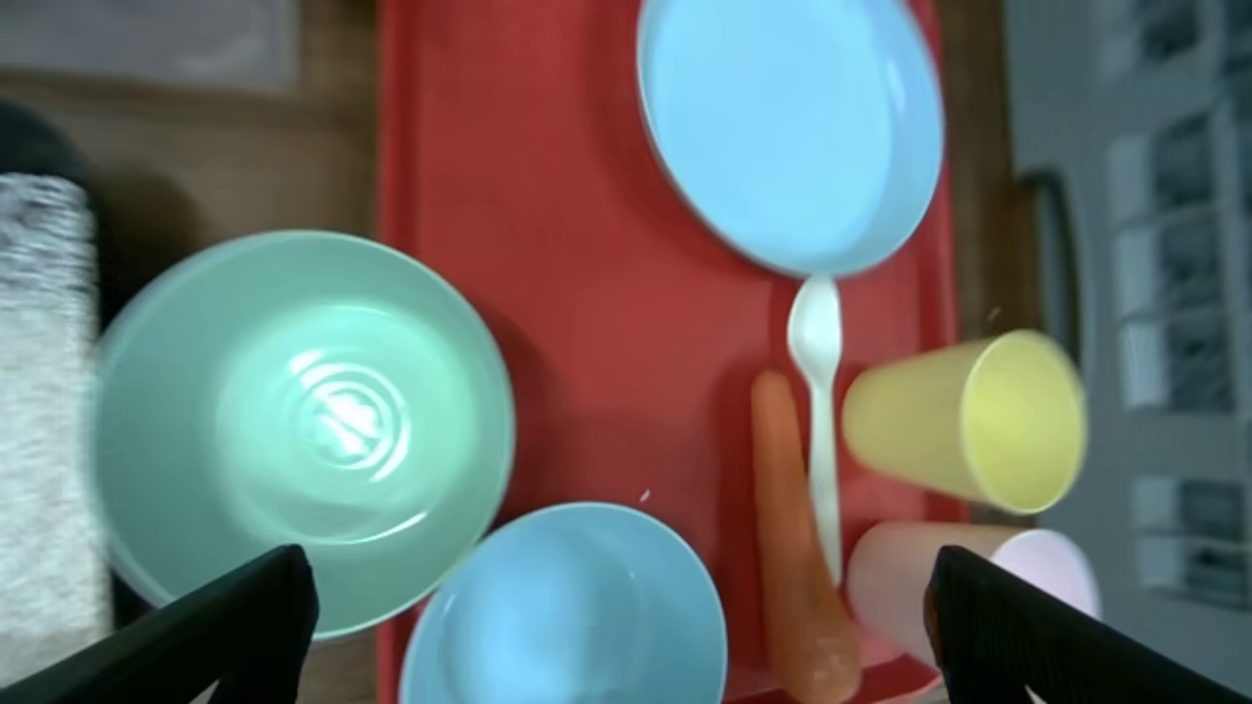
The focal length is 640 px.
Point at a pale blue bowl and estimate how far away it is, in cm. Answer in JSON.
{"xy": [572, 618], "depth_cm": 26.6}
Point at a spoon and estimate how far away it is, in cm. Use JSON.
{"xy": [814, 325], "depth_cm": 31.9}
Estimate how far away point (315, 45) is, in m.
0.25
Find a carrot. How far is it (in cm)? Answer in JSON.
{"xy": [810, 634], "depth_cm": 27.5}
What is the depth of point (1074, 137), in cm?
37.4
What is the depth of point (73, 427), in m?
0.21
